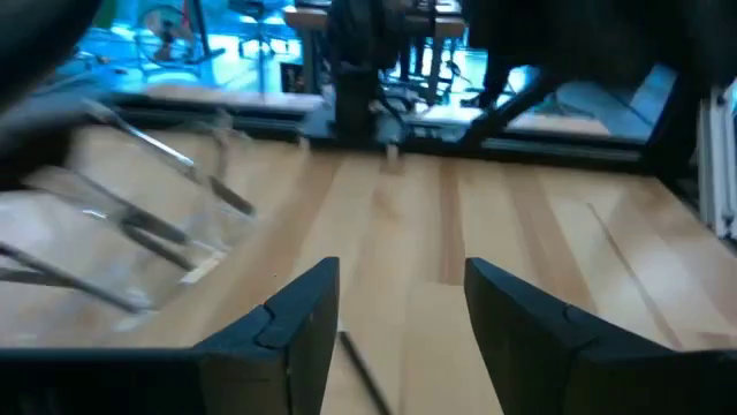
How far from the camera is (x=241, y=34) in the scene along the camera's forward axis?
397.8cm

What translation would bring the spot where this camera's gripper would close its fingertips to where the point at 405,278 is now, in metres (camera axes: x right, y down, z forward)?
(0.017, 0.032, 0.178)

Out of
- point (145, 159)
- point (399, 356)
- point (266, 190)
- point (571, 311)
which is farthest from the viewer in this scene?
point (145, 159)

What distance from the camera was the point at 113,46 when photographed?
375.3cm

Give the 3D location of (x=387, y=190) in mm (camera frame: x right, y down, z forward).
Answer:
(17, -22, 395)

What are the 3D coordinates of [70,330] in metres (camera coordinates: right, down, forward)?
(-0.194, 0.077, 0.239)

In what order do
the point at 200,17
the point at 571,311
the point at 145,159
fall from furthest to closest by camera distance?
the point at 200,17
the point at 145,159
the point at 571,311

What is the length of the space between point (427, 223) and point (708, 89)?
0.321m

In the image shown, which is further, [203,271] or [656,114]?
[656,114]

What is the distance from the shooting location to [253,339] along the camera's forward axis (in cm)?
6.1

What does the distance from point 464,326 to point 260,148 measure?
1.115 ft

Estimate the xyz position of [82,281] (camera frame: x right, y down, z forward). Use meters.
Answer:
(-0.178, 0.043, 0.227)

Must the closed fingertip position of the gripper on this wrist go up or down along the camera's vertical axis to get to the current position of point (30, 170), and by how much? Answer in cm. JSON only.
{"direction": "up", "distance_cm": 4.0}

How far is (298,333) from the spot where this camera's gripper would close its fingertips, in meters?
0.050

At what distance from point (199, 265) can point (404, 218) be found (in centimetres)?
18.1

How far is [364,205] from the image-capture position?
370 mm

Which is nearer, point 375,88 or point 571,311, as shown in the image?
point 571,311

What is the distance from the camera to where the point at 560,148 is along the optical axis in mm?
457

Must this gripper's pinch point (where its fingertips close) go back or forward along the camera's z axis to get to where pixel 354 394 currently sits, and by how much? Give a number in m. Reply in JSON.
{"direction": "forward", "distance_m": 0.100}

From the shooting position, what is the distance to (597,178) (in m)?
0.435

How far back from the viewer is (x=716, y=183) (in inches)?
14.09

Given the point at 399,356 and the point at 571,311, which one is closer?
the point at 571,311

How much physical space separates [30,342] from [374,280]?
223mm

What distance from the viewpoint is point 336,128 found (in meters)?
0.468

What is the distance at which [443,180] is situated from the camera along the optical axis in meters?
0.418

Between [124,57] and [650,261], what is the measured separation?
4.740 m

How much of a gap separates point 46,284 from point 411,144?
0.369m
